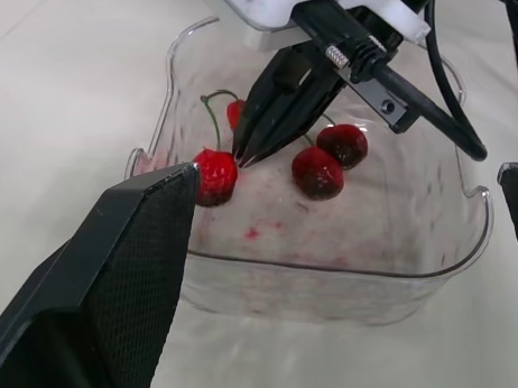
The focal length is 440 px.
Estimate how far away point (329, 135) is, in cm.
27.6
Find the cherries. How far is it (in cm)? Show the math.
Location: (320, 169)
Edge pixels: (297, 155), (336, 194)
Size in pixels = √((336 − 297)² + (194 − 155)²) = 55 px
Physical size ≈ 3.2 cm
Depth = focal length × physical size / size in pixels = 440 × 3.2 / 55 = 25.6 cm
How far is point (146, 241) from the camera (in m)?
0.071
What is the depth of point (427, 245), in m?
0.252
